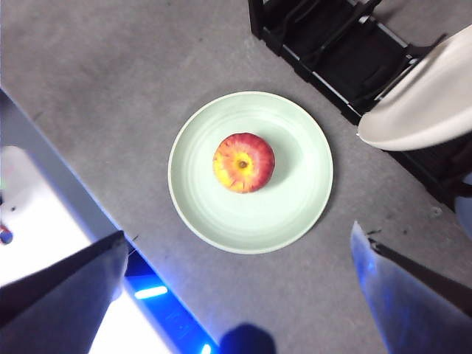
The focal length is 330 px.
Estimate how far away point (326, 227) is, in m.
0.41
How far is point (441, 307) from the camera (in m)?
0.08
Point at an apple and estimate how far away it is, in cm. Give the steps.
Pixel: (243, 158)
Edges: (217, 149), (270, 176)
Apparent size = sqrt((270 - 217)**2 + (176 - 149)**2) = 59 px
Actual size ~ 6.6 cm
Distance = focal length * actual size / apparent size = 330 * 6.6 / 59 = 36.9 cm
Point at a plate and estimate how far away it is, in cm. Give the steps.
Pixel: (259, 221)
Edges: (168, 172), (332, 172)
Apparent size = 332 - 168 = 164 px
Actual size ~ 19.8 cm
Distance = focal length * actual size / apparent size = 330 * 19.8 / 164 = 39.8 cm
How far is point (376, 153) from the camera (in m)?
0.41
